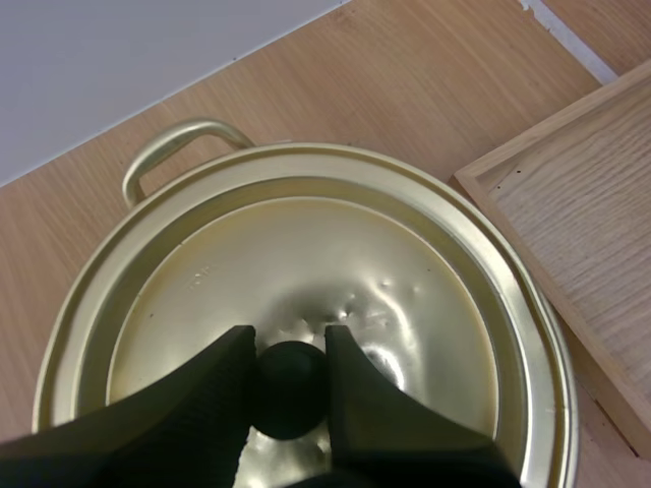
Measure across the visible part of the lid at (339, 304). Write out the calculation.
Physical size ≈ 16.7 cm
Edges: (80, 275), (557, 329)
Size in pixels = sqrt((557 - 80)^2 + (329 - 275)^2) = 480 px
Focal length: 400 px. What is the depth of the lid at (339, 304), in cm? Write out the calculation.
Depth = focal length * physical size / size in pixels = 400 * 16.7 / 480 = 13.9 cm
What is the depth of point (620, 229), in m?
0.21
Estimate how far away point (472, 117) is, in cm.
24.0
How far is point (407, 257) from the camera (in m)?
0.14
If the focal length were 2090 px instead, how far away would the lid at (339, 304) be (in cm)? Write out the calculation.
Depth = focal length * physical size / size in pixels = 2090 * 16.7 / 480 = 72.7 cm
